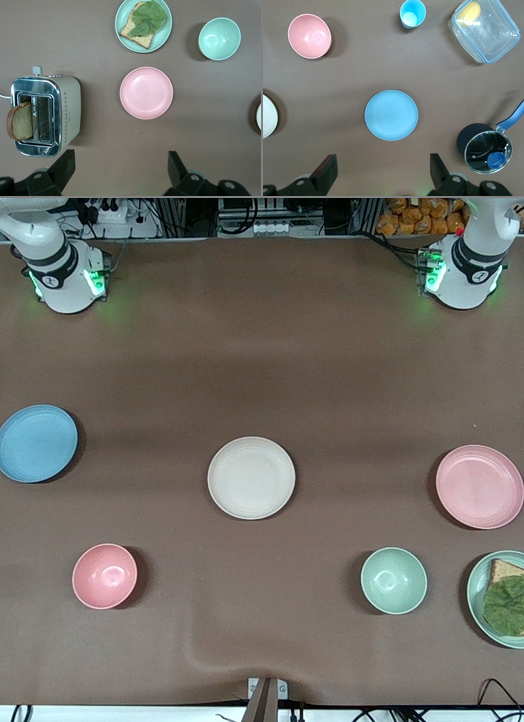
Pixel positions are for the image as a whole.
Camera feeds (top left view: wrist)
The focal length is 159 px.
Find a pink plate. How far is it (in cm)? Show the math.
Position in the image: (146, 93)
Endpoints: (119, 93), (173, 93)
Size in pixels = 173 − 119 = 54 px
Actual size ≈ 20.2 cm
Depth = focal length × actual size ÷ size in pixels = 159 × 20.2 ÷ 54 = 59.5 cm
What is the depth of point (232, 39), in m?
0.535
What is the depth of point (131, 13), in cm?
55.1
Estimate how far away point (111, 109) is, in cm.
63.1
